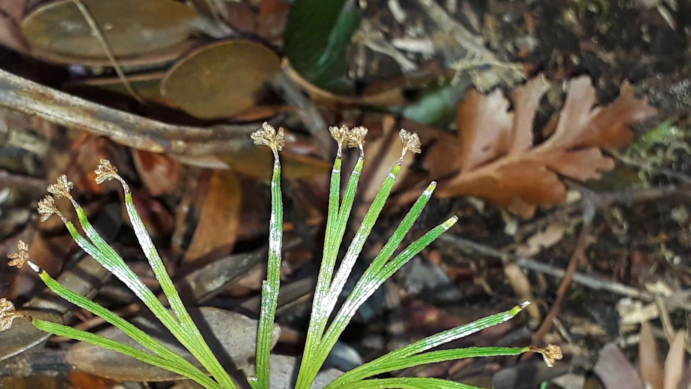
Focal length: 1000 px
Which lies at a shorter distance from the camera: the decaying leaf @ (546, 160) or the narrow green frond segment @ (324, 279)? The narrow green frond segment.
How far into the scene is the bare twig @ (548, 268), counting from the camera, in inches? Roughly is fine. Approximately 9 inches.
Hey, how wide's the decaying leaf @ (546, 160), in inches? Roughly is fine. Approximately 1 inch.
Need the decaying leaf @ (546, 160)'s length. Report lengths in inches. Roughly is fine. Approximately 2 inches.
